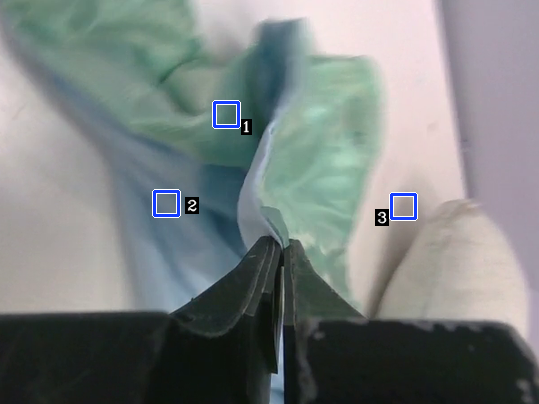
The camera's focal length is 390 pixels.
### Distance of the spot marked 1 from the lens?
Somewhere near 20.3 cm.

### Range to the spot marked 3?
About 51.7 cm from the camera.

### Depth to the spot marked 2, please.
23.3 cm from the camera.

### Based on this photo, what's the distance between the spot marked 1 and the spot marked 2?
Straight line: 6.7 cm.

